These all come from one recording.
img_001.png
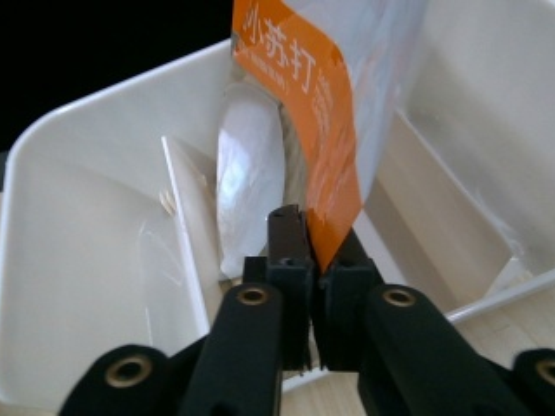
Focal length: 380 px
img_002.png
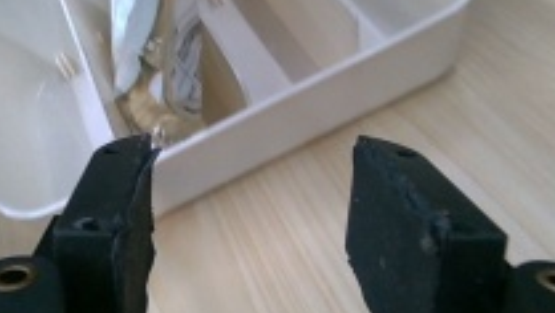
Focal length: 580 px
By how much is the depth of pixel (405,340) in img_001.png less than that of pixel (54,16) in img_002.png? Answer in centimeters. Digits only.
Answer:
25.2
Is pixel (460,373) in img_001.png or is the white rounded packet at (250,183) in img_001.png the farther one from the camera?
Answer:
white rounded packet at (250,183) in img_001.png
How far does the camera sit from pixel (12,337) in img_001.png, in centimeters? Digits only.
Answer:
12.2
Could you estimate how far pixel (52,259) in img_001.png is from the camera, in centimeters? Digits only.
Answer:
15.9
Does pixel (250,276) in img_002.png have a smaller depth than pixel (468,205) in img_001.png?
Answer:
No
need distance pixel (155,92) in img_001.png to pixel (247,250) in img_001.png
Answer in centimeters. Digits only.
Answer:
9.1
